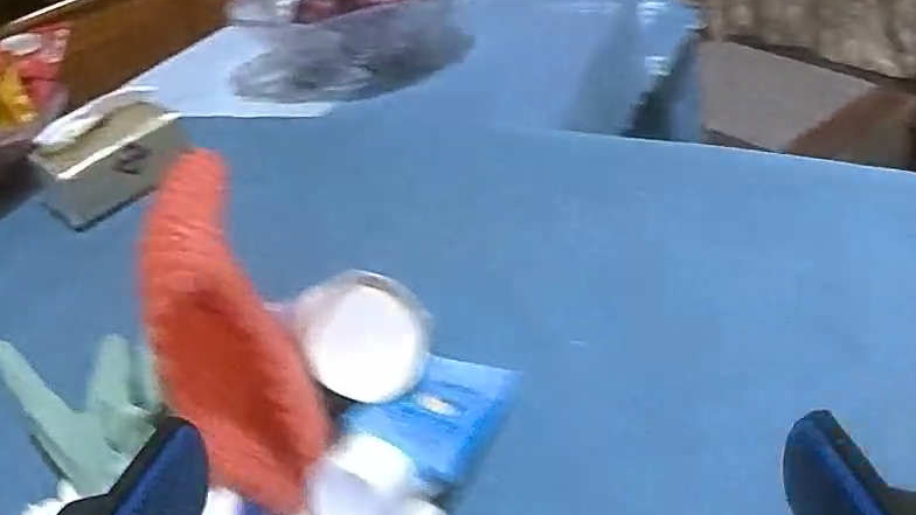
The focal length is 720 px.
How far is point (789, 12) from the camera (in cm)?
207.7
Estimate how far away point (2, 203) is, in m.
0.56
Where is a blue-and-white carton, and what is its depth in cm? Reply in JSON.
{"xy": [438, 424], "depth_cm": 27.4}
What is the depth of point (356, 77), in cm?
68.0
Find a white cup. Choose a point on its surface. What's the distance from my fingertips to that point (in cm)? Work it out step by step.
Where the fingertips would meet: pixel (501, 414), depth ≈ 12.9 cm
White cup: pixel (368, 336), depth ≈ 28.0 cm
Forward = object depth − fingertip depth = 28.0 − 12.9 = 15.1 cm
Right of the fingertips ≈ -5.2 cm
Down from the fingertips ≈ 1.2 cm
Distance = √(forward² + right² + down²) = √(15.1² + (-5.2)² + 1.2²) = 16.0 cm
